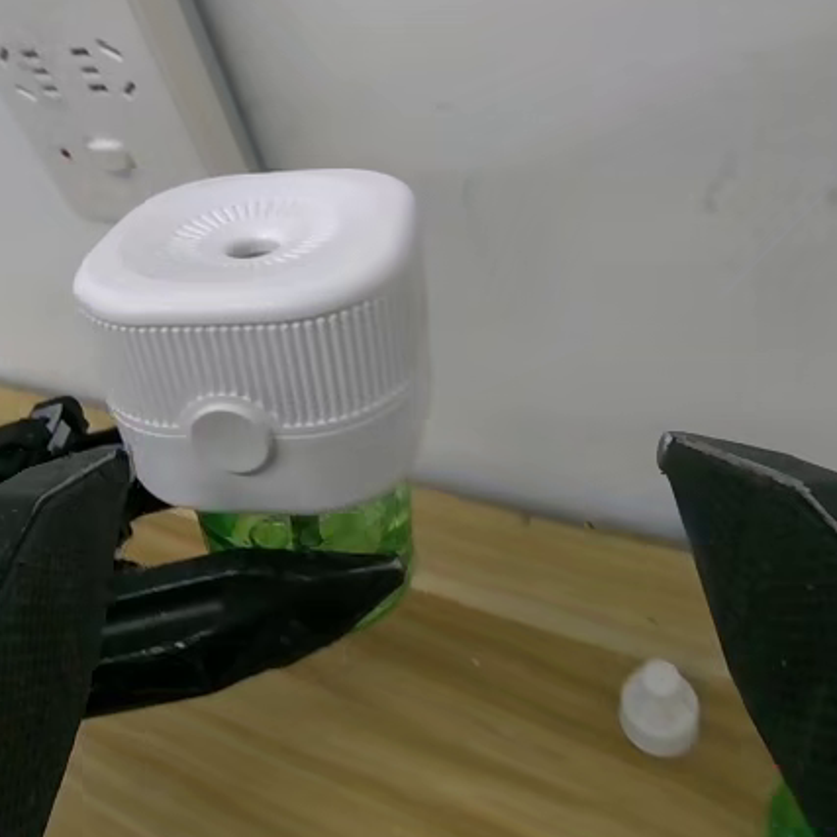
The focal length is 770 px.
How wide does the white cap at (659, 706) measure (centimetres)? A rough figure will do. Leave out the unit. 3
What depth would a depth sensor at the camera report for the white cap at (659, 706) (centimetres)? A rough figure will do. Leave out the unit. 27
